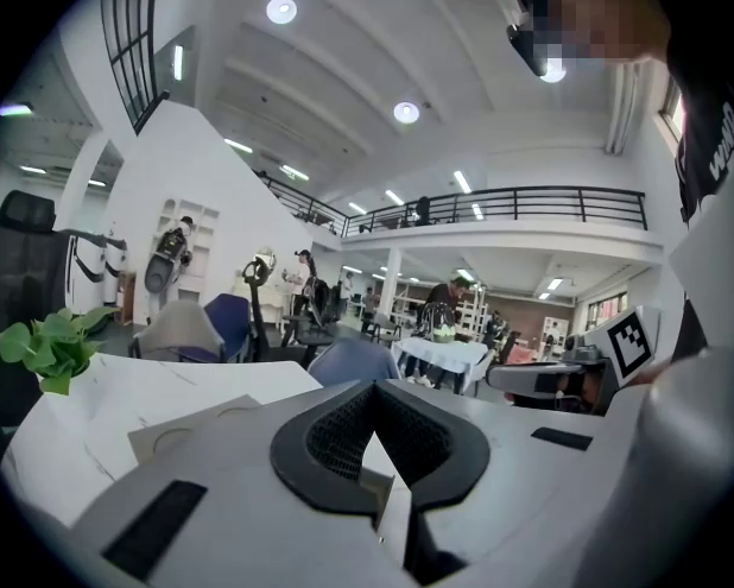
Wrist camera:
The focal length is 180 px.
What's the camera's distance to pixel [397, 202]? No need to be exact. Looks like 603 centimetres.
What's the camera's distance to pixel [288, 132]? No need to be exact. Looks like 380 centimetres.
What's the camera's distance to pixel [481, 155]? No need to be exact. Looks like 337 centimetres.
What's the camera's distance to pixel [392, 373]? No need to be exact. Looks like 79 centimetres.
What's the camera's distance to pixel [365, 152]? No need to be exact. Looks like 444 centimetres.
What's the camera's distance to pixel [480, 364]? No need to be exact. Looks like 121 centimetres.
